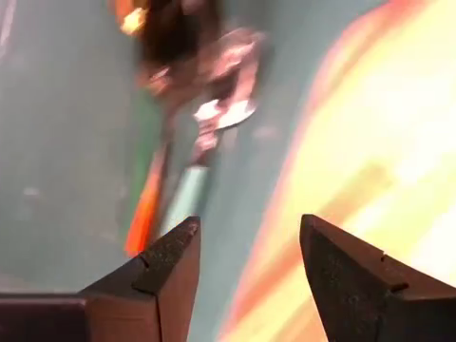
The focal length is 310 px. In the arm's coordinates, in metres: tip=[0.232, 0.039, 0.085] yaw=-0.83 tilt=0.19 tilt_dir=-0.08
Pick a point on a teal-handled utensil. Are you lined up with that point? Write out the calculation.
Teal-handled utensil: pixel (193, 185)
Where the gripper would land: (218, 168)
Gap right in the picture ≈ -0.017 m
Gap up in the picture ≈ -0.011 m
Picture right, in the arm's axes = (cos(yaw), sin(yaw)) = (cos(-0.83), sin(-0.83)) = (0.675, -0.738)
Picture up, in the arm's axes = (-sin(yaw), cos(yaw)) = (0.738, 0.675)
Move = gap right × picture right + gap up × picture up = -0.017 × (0.675, -0.738) + (-0.011) × (0.738, 0.675) = (-0.020, 0.005) m
Goal = tip + move = (0.232, 0.039) + (-0.020, 0.005) = (0.212, 0.044) m
Length of the move = √((-0.020)² + 0.005²) = 0.021 m
Lined up (within 0.02 m)? 0.021 ≥ 0.02, so no
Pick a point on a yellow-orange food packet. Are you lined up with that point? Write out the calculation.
Yellow-orange food packet: pixel (392, 142)
Where the gripper would land: (218, 168)
Gap right in the picture ≈ 0.130 m
Gap up in the picture ≈ 0.016 m
Picture right, in the arm's axes = (cos(yaw), sin(yaw)) = (cos(-0.83), sin(-0.83)) = (0.675, -0.738)
Picture up, in the arm's axes = (-sin(yaw), cos(yaw)) = (0.738, 0.675)
Move = gap right × picture right + gap up × picture up = 0.130 × (0.675, -0.738) + 0.016 × (0.738, 0.675) = (0.100, -0.085) m
Goal = tip + move = (0.232, 0.039) + (0.100, -0.085) = (0.332, -0.046) m
Length of the move = √(0.100² + (-0.085)²) = 0.131 m
Lined up (within 0.02 m)? 0.131 ≥ 0.02, so no
